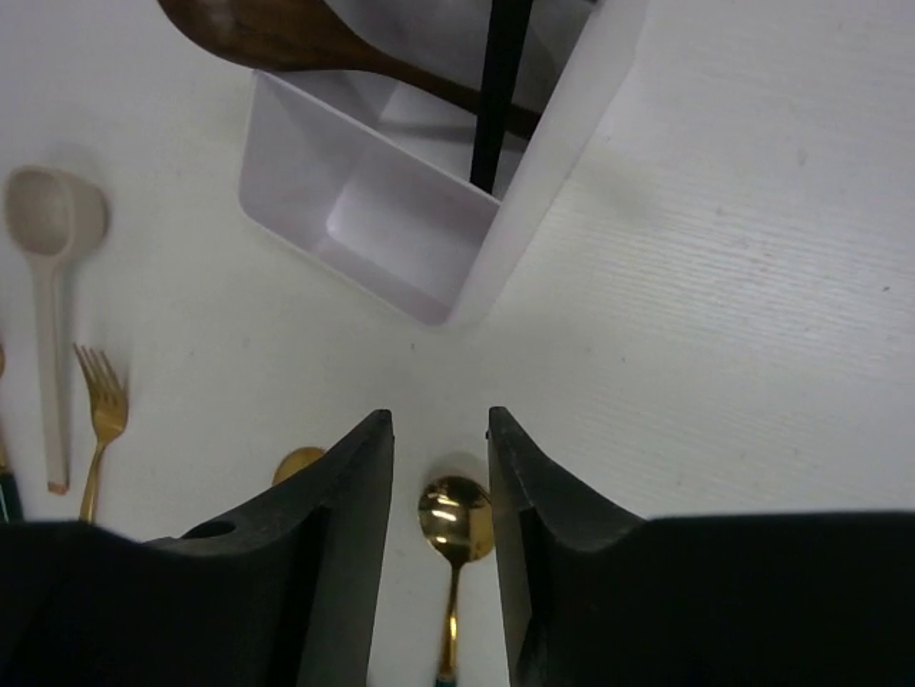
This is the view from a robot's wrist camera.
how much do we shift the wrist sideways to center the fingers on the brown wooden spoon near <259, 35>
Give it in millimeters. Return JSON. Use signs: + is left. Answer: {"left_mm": 55}
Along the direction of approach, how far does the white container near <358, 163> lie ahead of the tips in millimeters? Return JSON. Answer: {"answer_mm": 156}
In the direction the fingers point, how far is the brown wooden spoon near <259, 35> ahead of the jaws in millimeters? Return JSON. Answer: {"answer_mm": 101}
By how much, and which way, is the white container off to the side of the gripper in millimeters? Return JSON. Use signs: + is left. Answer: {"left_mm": 42}
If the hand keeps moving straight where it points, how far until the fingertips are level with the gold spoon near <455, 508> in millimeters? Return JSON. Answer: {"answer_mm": 27}
